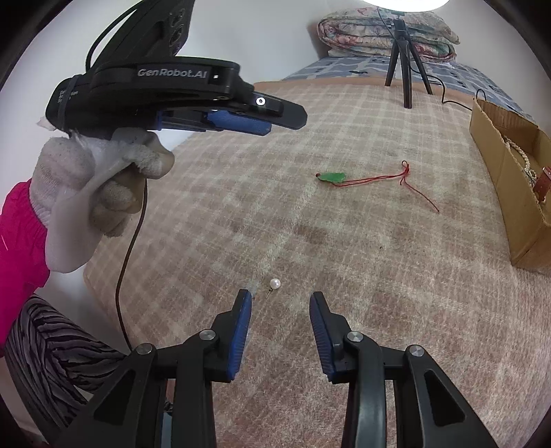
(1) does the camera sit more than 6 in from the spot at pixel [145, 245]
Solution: yes
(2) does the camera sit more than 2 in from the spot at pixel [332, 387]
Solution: yes
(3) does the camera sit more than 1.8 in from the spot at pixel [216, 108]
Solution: yes
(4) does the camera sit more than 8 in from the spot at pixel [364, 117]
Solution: yes
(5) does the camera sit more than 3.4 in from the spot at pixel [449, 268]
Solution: yes
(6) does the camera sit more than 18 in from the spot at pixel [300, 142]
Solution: no
